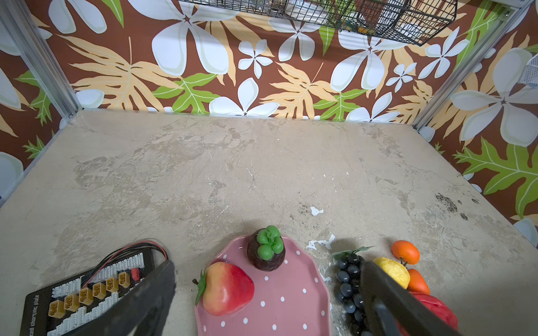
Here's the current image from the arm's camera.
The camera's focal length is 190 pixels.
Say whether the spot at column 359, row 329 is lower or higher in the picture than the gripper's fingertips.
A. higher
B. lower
B. lower
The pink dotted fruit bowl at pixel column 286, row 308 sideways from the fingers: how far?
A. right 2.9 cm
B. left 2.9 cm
A. right 2.9 cm
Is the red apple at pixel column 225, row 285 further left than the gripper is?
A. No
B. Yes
B. Yes
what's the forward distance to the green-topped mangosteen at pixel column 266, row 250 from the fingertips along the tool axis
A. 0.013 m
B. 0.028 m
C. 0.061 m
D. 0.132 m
D. 0.132 m
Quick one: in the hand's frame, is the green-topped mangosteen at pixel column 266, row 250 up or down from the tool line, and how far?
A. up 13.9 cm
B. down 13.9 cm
B. down 13.9 cm
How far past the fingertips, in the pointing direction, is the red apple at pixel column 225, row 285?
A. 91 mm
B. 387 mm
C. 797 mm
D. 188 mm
A. 91 mm
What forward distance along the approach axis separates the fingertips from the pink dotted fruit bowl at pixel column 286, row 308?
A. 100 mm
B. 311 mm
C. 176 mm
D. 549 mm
A. 100 mm
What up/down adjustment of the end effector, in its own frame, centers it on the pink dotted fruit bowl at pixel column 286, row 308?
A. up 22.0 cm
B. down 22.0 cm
B. down 22.0 cm
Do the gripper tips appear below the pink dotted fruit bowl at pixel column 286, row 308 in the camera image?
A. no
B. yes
A. no
